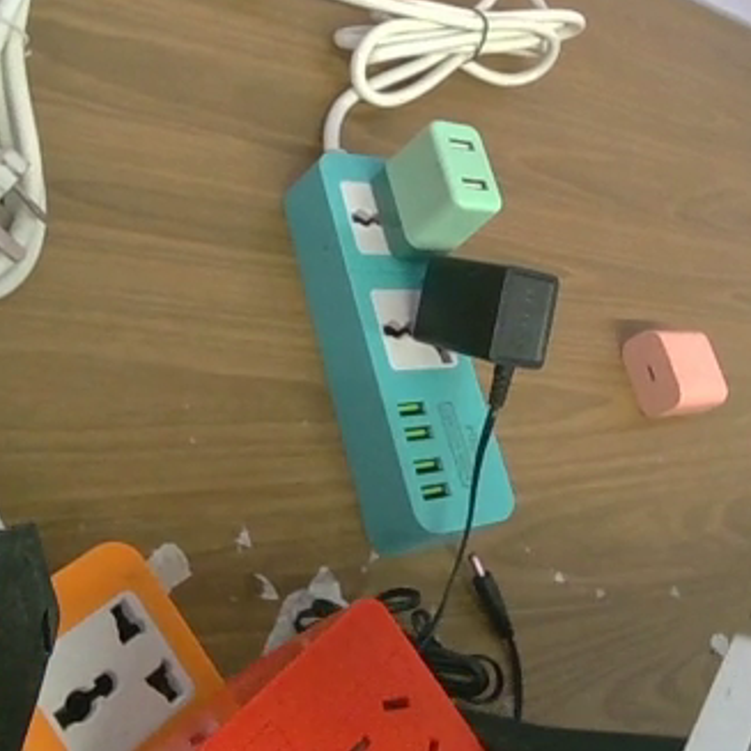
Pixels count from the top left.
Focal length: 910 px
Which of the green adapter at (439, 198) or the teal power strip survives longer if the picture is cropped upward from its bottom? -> the green adapter
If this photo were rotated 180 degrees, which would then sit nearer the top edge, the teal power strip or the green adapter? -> the teal power strip
